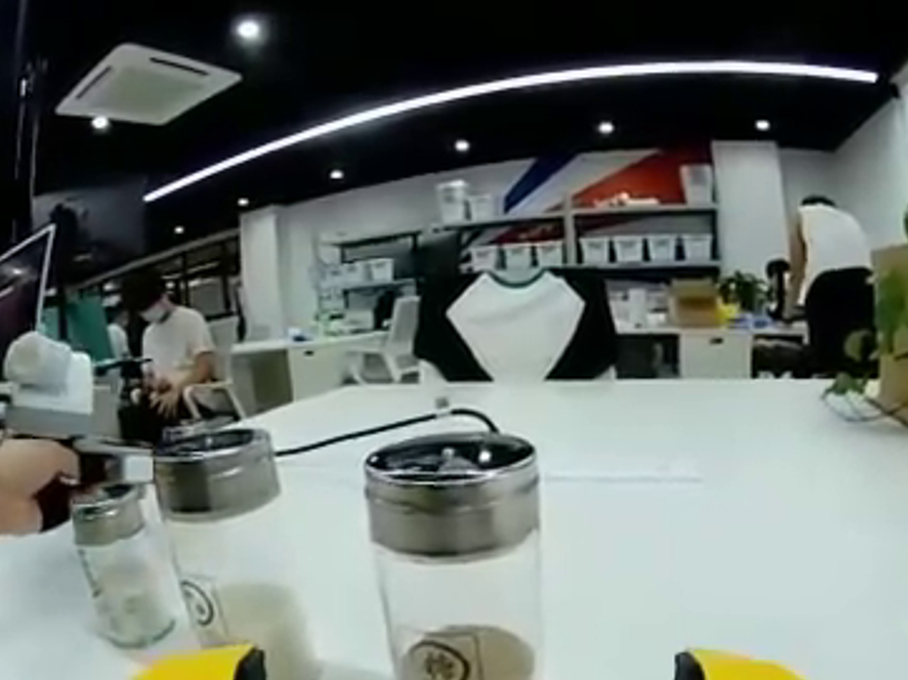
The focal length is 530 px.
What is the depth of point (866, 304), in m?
1.664
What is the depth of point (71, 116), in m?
2.467
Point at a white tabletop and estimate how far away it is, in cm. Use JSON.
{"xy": [876, 570], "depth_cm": 25.2}
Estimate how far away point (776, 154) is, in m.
4.022
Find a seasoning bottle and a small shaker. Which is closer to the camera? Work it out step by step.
Seasoning bottle: at (457, 603), depth ≈ 14.9 cm
Small shaker: at (126, 563), depth ≈ 23.6 cm
Comparison: 14.9 < 23.6
Answer: seasoning bottle
